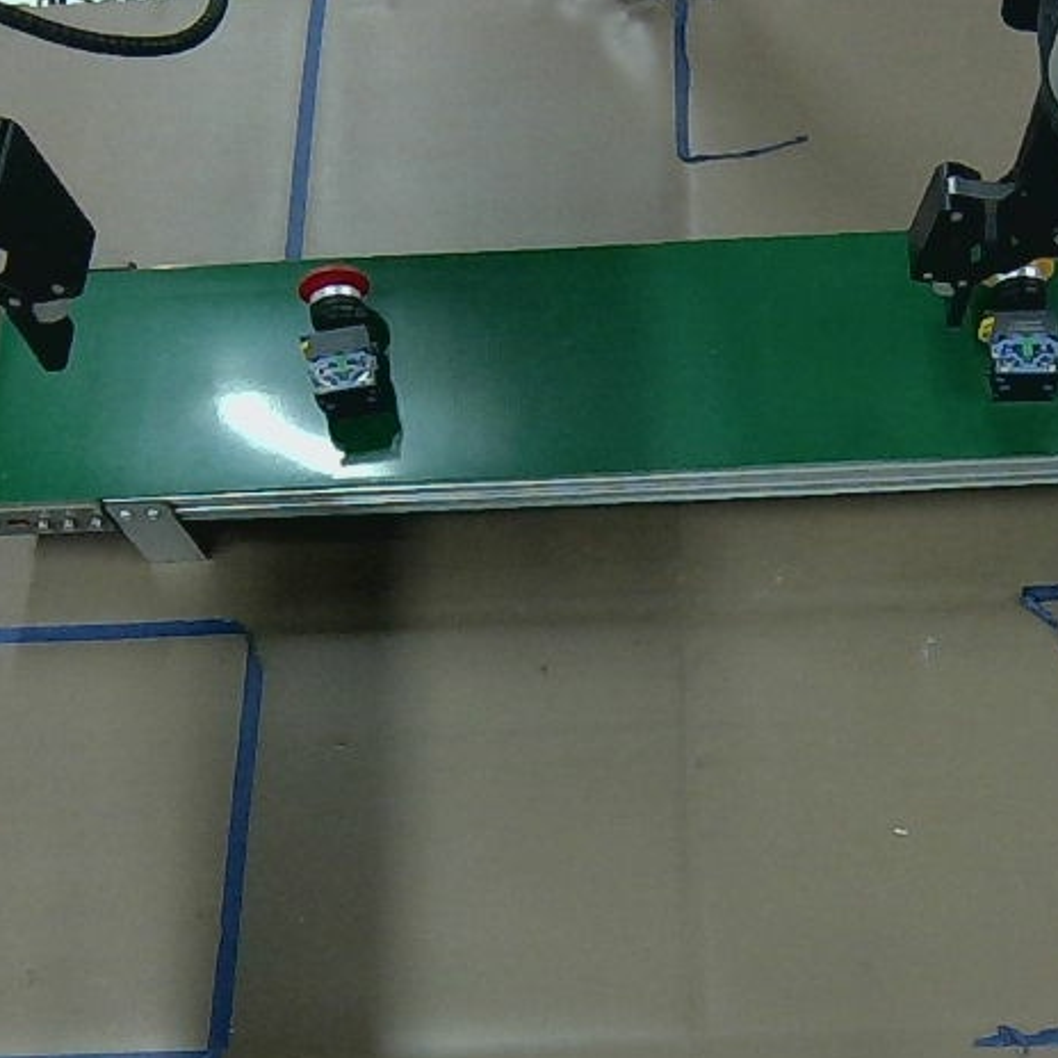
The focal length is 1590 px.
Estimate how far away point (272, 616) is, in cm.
89.9
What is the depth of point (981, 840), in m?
0.82
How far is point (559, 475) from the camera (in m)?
0.85
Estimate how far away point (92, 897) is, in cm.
83.5
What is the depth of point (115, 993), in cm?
81.2
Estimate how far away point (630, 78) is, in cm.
104.3
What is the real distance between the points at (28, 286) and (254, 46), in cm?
60.6
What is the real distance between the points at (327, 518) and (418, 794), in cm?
17.4
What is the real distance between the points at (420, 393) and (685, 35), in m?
0.35
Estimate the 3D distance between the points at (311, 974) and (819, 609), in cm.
33.2
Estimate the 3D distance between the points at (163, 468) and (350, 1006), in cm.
30.6
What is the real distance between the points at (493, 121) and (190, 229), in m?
0.21
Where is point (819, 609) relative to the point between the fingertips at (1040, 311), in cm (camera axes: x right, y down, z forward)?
-10.9, 15.4, 5.3
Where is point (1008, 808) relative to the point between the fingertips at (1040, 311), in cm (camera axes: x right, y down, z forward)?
-1.6, 25.8, 0.4
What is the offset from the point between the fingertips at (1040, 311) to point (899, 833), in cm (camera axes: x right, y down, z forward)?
-7.3, 27.1, 0.0
